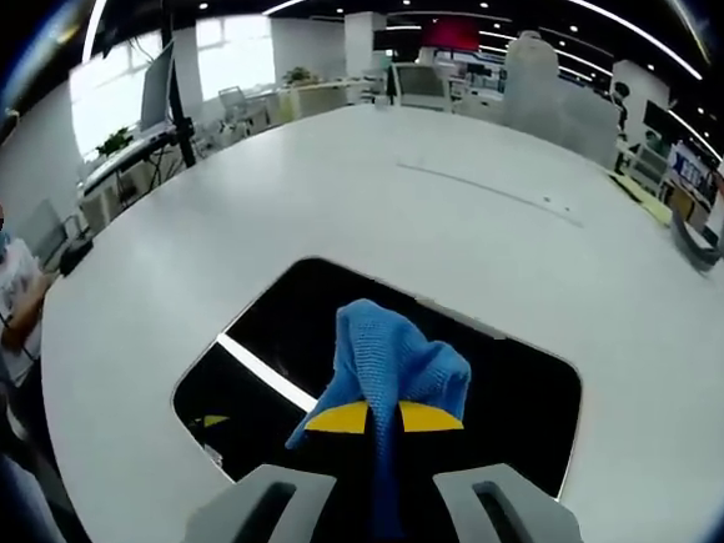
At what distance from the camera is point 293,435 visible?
11.0 cm

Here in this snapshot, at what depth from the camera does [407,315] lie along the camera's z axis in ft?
0.542

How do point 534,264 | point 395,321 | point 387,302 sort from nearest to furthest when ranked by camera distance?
point 395,321 < point 387,302 < point 534,264

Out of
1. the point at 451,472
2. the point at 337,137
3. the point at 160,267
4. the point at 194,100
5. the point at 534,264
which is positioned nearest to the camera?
the point at 451,472

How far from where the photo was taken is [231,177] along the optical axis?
1.257 ft

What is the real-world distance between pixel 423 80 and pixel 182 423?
7.410 ft

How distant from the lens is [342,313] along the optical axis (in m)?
0.141

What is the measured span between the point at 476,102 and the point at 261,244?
8.171ft

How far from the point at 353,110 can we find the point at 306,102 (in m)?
3.040

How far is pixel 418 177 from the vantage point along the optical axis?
13.00 inches

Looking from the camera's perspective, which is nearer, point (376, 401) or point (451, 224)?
point (376, 401)

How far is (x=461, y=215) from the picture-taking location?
26.1 cm

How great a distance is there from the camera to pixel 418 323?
16.0 centimetres

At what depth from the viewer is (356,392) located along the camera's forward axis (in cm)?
11.4

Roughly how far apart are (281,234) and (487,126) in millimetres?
734

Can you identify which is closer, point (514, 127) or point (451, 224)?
point (451, 224)

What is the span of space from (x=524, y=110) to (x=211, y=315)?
1.027m

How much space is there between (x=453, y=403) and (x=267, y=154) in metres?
0.507

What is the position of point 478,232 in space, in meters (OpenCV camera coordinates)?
(0.114, -0.039, 0.238)

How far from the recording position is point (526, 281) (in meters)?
0.189

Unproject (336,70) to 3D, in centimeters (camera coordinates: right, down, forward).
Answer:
(-61.5, -457.1, 467.8)

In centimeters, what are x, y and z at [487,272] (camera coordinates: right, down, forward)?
(10.2, 0.0, 19.8)

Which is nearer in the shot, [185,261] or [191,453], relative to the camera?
[191,453]
